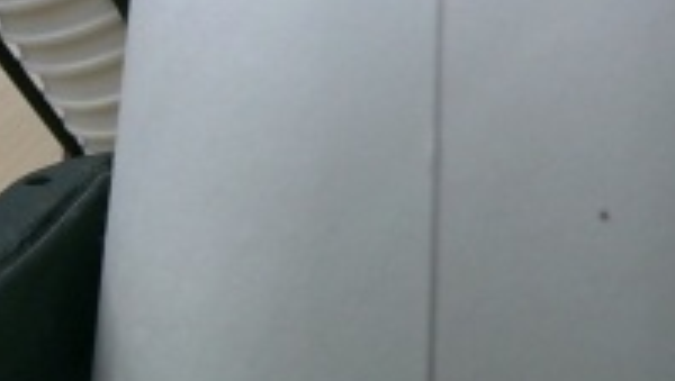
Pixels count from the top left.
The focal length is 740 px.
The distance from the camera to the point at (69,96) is 10.8 inches.
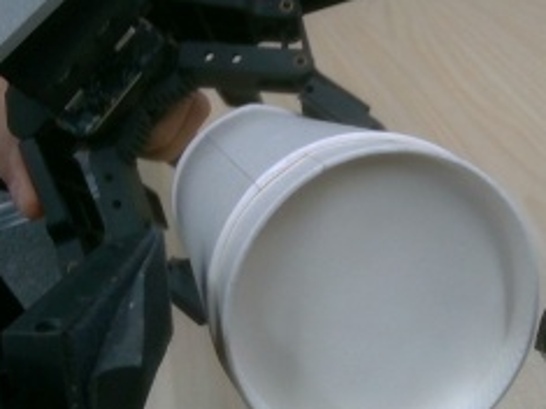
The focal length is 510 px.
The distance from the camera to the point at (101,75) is 7.0 inches.
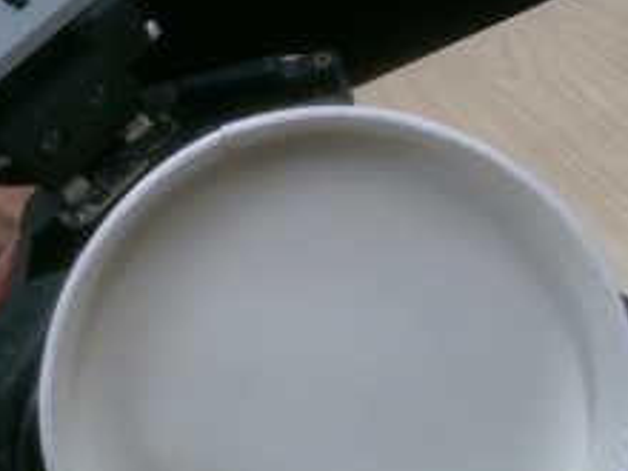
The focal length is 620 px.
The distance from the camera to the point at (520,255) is 3.0 inches.
